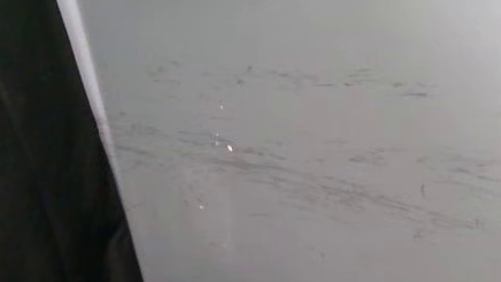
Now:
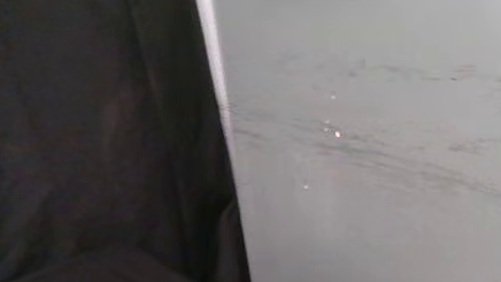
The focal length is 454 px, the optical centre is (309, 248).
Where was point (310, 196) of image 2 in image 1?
[207, 217]
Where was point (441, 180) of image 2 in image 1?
[344, 194]
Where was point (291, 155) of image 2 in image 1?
[182, 173]
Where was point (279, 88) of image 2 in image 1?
[162, 98]
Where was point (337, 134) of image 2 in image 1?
[229, 147]
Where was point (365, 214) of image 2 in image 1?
[268, 234]
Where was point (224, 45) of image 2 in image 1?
[96, 51]
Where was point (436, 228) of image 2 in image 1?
[343, 246]
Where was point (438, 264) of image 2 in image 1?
out of view
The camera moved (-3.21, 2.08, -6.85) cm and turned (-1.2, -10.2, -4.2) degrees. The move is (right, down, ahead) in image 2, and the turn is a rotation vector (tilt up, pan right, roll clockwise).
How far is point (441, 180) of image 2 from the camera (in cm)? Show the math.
Match in image 1: (344, 194)
Lens distortion: small
Without the rotation = (344, 194) rotated by (1.2, 10.2, 4.2) degrees = (432, 188)
Parallax in x = 432 - 441 = -9 px, too small to triangulate
Depth: about 64.0 cm
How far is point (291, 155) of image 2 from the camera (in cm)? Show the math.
Match in image 1: (182, 173)
Lens distortion: small
Without the rotation = (182, 173) rotated by (1.2, 10.2, 4.2) degrees = (271, 160)
Parallax in x = 271 - 291 = -20 px
Pixels from centre = 271 - 309 = -38 px
Depth = (focal length * move right - pixels from centre * move ahead) / parallax = (454 * (-3.21) - (-38) * (-6.85)) / (-20) = (-1457.34 - 260.3) / (-20) = -1717.64 / (-20) = 85.9 cm
